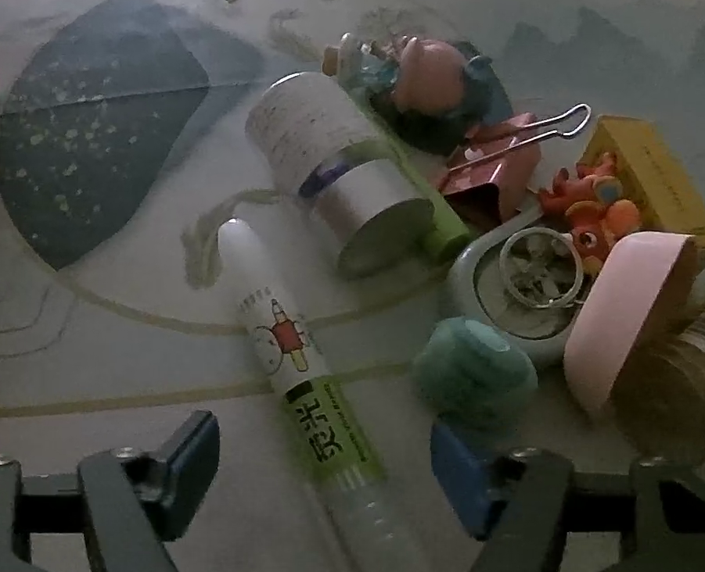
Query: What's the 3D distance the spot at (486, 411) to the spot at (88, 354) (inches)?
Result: ~5.1 in
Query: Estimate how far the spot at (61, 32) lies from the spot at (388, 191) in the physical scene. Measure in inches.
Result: ~8.5 in
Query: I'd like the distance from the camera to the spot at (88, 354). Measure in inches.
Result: ~7.2 in
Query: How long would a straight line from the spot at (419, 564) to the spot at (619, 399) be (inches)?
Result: ~3.4 in
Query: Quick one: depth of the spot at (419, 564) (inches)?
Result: ~6.3 in
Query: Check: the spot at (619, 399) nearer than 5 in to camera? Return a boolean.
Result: false
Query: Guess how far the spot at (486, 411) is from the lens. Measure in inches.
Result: ~6.8 in
